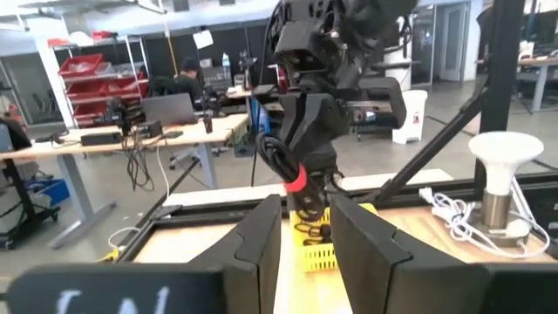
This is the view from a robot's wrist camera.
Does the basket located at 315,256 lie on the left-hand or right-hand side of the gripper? Right
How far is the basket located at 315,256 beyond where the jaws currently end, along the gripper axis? 10.5 in
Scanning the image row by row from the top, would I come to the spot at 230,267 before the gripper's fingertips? No
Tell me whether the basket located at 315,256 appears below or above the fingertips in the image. Below
